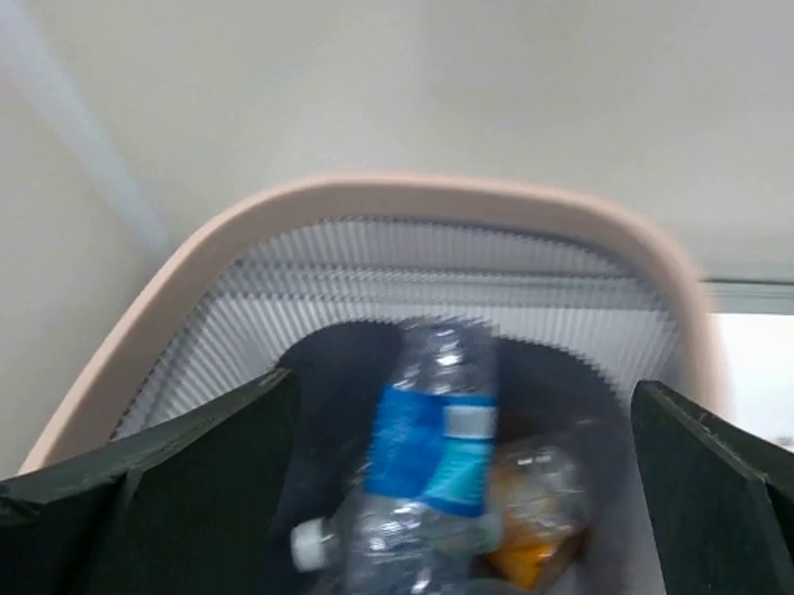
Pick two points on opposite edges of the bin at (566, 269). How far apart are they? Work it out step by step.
Real size ≈ 25.9 cm
Edge pixels: (111, 329), (697, 279)
Size in pixels = √((697 - 111)² + (329 - 279)²) = 588 px
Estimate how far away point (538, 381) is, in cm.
39.9
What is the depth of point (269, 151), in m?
0.579
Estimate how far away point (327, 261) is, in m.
0.346
